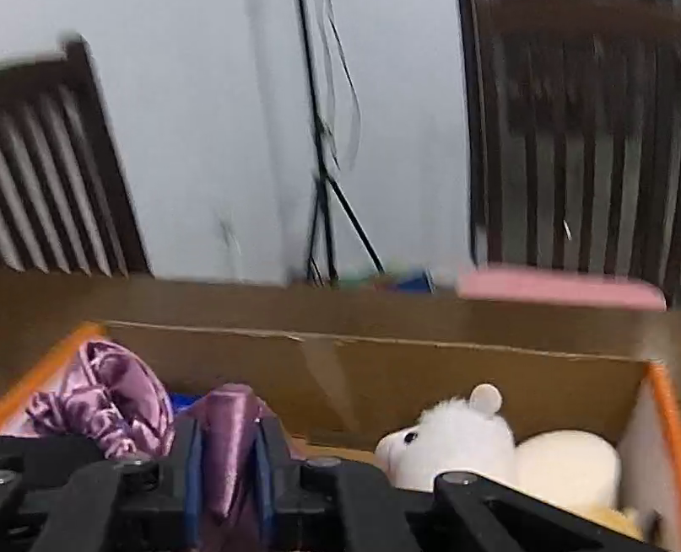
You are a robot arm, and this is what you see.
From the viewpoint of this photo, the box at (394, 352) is 329 millimetres away.
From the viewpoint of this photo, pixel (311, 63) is 1561 millimetres away.
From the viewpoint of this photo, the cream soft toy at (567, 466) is 282 millimetres away.
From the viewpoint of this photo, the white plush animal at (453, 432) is 263 millimetres away.
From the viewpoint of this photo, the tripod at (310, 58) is 1554 millimetres away.
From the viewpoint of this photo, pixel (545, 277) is 1076 millimetres away.
